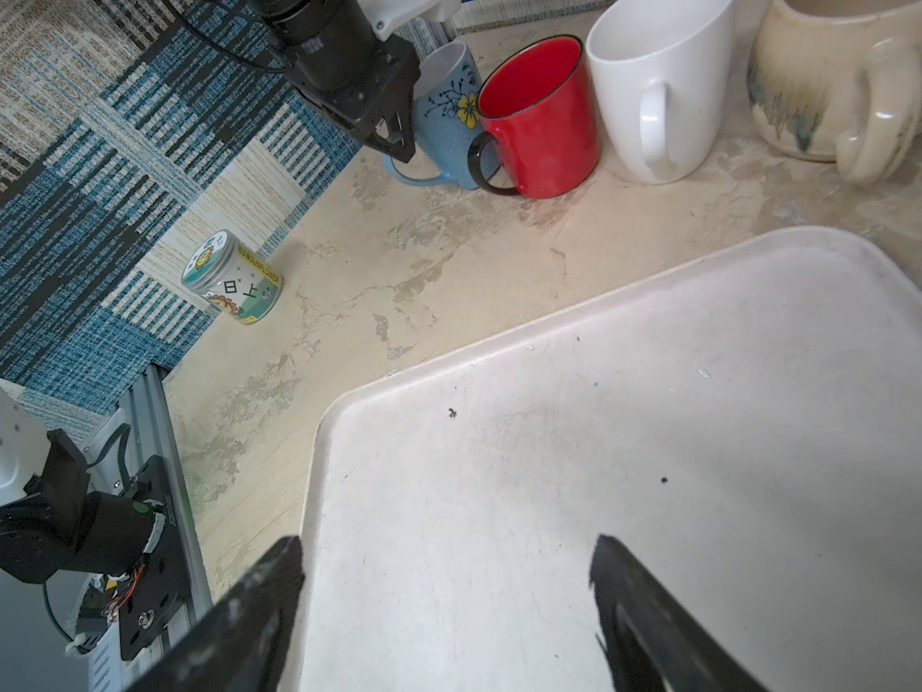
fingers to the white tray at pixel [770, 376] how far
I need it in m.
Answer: 0.204
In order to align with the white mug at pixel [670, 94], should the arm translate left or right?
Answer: right
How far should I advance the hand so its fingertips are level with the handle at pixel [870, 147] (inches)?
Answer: 5.2
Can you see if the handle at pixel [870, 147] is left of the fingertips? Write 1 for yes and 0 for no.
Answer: 0
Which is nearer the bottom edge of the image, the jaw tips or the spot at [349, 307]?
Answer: the jaw tips
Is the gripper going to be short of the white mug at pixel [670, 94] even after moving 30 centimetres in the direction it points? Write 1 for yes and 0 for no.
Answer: 0
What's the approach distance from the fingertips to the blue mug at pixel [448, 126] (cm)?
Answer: 33.0
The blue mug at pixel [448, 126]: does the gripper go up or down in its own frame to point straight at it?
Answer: up
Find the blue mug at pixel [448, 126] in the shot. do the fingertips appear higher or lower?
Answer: lower
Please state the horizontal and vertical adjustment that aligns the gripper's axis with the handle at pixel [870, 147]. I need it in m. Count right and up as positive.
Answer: (0.196, 0.081)
